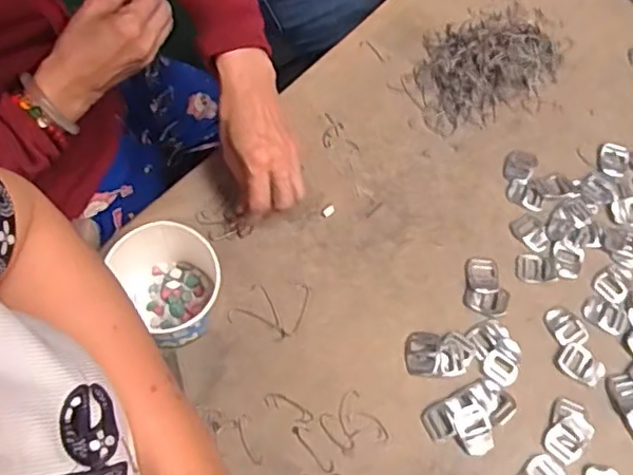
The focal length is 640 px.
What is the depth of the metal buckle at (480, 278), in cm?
59.6
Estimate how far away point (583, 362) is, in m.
0.560
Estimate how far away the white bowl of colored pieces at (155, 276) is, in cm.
54.3
